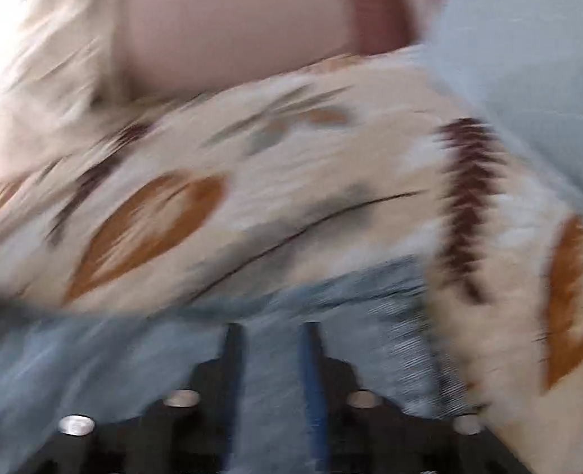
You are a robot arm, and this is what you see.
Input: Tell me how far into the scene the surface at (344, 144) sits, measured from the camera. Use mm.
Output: I'd say 308 millimetres.
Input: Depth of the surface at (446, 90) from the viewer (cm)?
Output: The camera is 34.8 centimetres from the surface at (446, 90).
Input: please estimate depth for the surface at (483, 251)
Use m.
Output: Roughly 0.216 metres from the viewpoint.
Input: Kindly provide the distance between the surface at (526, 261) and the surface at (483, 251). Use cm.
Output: Best guess: 3.5 centimetres.
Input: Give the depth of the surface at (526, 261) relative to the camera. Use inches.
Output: About 8.0 inches.
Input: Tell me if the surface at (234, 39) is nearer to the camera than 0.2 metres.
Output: nope
